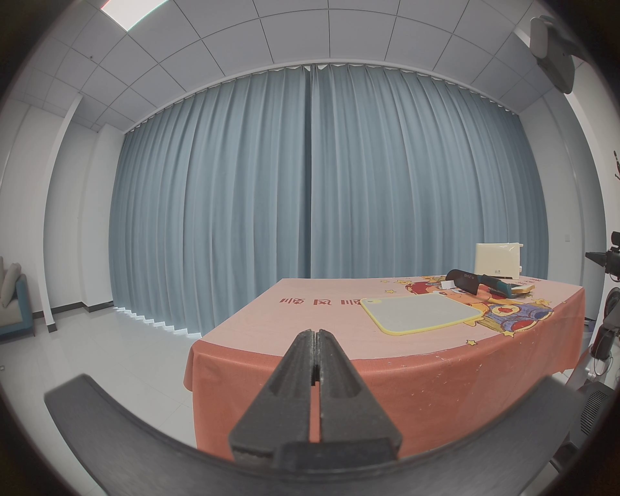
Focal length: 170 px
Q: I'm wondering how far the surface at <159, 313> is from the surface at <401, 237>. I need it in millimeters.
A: 2528 mm
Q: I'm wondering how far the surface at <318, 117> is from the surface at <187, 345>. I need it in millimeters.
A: 2344 mm
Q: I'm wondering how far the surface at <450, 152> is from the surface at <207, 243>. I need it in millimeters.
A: 2350 mm
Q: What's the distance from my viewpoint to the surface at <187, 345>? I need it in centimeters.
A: 120.2 cm
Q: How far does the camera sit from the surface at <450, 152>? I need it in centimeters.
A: 111.8 cm
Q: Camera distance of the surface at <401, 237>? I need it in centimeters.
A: 118.3 cm
